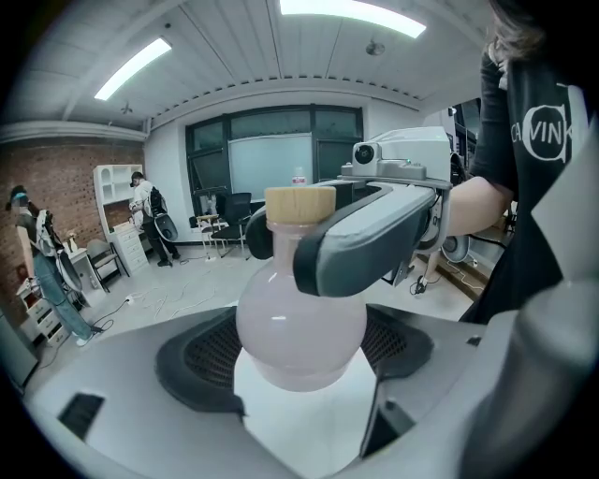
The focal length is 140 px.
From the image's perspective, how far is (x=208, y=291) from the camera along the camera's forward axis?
4.449ft

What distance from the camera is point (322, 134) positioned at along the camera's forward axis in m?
2.245

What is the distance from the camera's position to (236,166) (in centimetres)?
244.5

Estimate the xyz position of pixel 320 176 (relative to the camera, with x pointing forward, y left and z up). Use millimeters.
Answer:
(2509, -402, 1160)

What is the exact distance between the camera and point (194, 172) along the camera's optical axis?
240.4cm

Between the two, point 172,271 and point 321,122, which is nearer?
point 172,271

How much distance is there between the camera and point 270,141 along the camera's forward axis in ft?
7.522

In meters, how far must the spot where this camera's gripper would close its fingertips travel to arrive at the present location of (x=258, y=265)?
1.898

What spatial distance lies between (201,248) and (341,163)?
314.6cm

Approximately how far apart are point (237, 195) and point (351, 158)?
2.170m

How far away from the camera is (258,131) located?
2.231 meters

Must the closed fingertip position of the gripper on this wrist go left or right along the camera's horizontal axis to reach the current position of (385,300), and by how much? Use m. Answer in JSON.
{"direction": "right", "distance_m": 0.835}

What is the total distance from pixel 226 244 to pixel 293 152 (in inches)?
84.84

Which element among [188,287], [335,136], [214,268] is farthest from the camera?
[335,136]

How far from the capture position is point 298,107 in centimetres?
204.1

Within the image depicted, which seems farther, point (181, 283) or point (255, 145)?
point (255, 145)

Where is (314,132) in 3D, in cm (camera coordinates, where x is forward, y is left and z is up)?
(223.0, -29.0, 194.4)

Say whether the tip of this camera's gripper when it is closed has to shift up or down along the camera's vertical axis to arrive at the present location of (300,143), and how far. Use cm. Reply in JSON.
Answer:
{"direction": "up", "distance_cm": 179.3}

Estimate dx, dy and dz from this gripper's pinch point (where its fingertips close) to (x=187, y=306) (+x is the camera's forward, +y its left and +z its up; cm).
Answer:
(100.9, 112.9, -63.8)

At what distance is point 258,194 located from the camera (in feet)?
8.656

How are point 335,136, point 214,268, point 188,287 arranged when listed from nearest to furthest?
point 188,287, point 214,268, point 335,136

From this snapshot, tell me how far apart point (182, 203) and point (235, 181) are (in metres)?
1.149

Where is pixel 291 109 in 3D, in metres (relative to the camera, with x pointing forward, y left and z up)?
(2.069, 0.139, 2.364)

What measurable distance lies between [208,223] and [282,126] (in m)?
2.299

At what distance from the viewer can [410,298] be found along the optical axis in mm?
1154

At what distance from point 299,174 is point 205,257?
201.6cm
